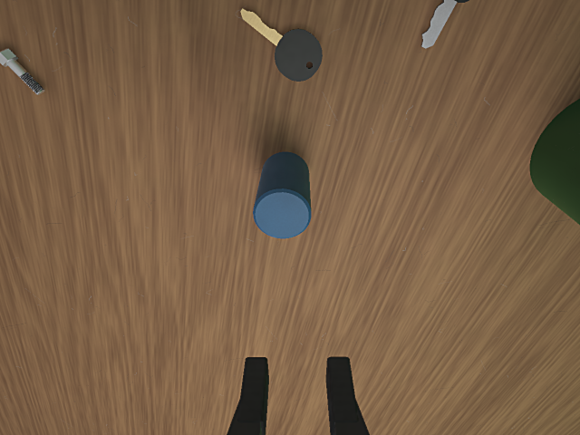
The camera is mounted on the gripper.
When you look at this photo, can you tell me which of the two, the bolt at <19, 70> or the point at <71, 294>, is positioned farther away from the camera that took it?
the point at <71, 294>
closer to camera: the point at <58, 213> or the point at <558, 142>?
the point at <558, 142>
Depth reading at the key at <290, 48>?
207 mm
